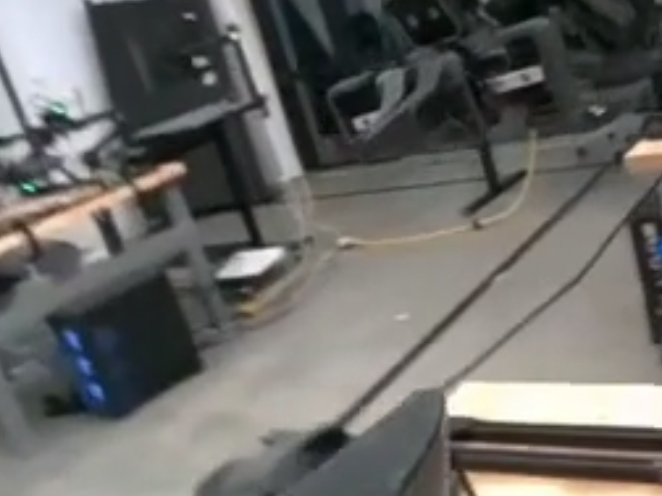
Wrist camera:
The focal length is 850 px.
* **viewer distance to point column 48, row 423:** 3.90 m.
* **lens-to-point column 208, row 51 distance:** 4.67 m.
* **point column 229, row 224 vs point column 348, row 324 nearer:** Point column 348, row 324.
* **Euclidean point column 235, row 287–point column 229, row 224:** 0.83 m.
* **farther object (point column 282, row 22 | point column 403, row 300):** Point column 282, row 22.
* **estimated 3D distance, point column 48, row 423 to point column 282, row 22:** 2.80 m.
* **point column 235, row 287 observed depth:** 4.45 m.
